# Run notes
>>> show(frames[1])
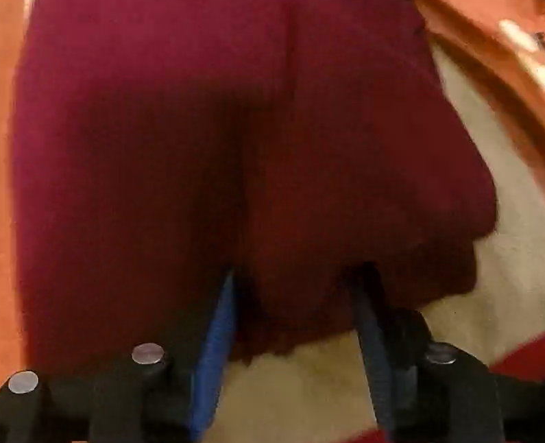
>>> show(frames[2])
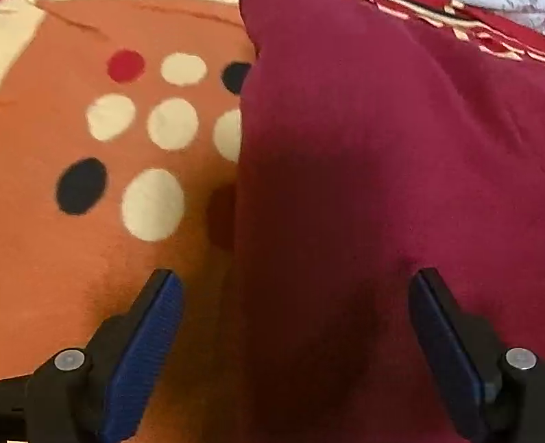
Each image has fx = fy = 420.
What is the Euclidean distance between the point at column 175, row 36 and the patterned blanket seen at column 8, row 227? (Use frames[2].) 17.6 cm
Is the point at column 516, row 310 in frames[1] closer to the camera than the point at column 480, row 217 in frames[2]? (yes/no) no
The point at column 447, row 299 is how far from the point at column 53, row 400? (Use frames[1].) 16.5 cm
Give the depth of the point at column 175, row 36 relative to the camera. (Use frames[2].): 27.3 cm
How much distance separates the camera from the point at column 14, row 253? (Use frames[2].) 17.2 cm
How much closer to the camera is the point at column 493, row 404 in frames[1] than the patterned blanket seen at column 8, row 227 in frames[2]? 11.3 cm
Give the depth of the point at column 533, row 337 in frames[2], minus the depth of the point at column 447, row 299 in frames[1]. -5.6 cm
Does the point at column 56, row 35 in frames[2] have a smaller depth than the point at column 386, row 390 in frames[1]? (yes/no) no
